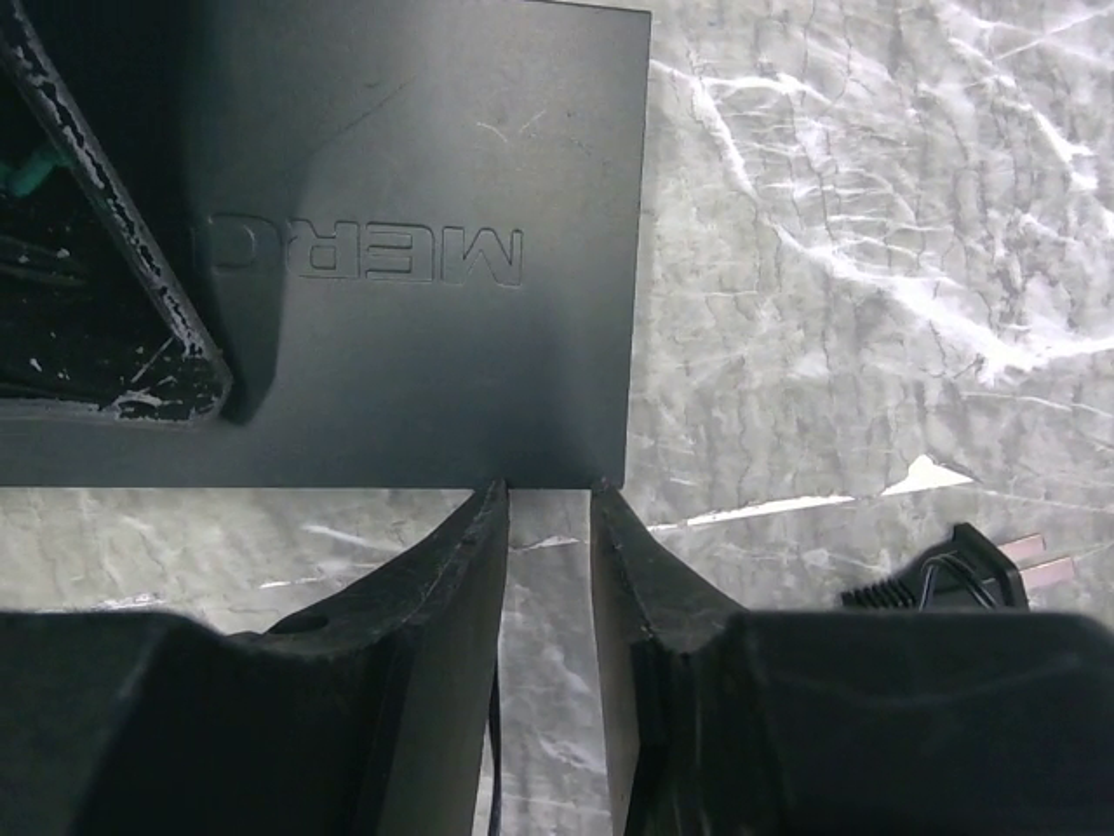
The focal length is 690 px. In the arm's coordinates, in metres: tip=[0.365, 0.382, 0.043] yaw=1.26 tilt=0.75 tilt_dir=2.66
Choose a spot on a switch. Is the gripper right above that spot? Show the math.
Switch: at (402, 262)
Where the gripper would land: (545, 497)
Error right in the picture ≈ -0.029 m
Error up in the picture ≈ 0.051 m
Picture right, in the arm's axes = (cos(yaw), sin(yaw)) = (cos(1.26), sin(1.26)) = (0.306, 0.952)
Picture up, in the arm's axes = (-sin(yaw), cos(yaw)) = (-0.952, 0.306)
Move = error right × picture right + error up × picture up = -0.029 × (0.306, 0.952) + 0.051 × (-0.952, 0.306) = (-0.057, -0.012) m
Target = tip + move = (0.365, 0.382) + (-0.057, -0.012) = (0.308, 0.370) m
Length of the move = √((-0.057)² + (-0.012)²) = 0.058 m
Lined up (within 0.02 m)? 0.058 ≥ 0.02, so no
